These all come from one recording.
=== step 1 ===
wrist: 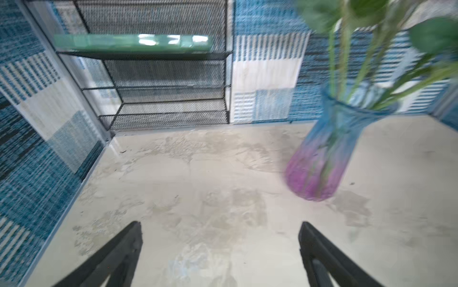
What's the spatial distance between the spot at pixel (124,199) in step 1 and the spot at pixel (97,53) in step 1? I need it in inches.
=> Approximately 11.2 inches
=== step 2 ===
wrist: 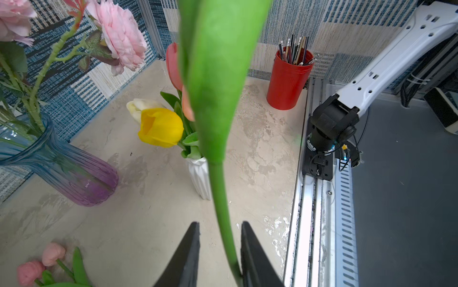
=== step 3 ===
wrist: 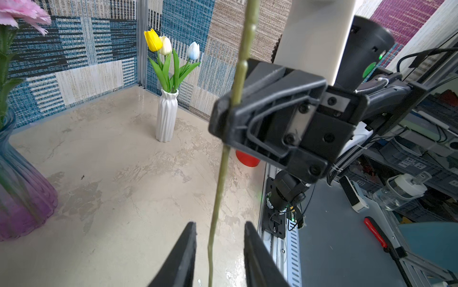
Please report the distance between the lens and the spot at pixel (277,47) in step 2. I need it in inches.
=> Approximately 24.2 inches
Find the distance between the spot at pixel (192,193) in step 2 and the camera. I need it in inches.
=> Approximately 16.4 inches
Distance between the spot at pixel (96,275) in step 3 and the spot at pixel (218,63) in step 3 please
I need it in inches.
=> Approximately 27.3 inches
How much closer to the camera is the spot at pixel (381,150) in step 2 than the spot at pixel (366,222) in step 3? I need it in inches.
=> 6.1 inches
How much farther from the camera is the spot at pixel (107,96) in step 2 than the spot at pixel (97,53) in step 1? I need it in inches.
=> 14.5 inches
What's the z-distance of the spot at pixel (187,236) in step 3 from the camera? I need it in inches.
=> Approximately 2.9 inches
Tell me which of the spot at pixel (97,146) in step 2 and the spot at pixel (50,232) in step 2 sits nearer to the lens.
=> The spot at pixel (50,232) in step 2
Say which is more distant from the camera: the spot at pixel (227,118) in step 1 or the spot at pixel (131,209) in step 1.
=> The spot at pixel (227,118) in step 1
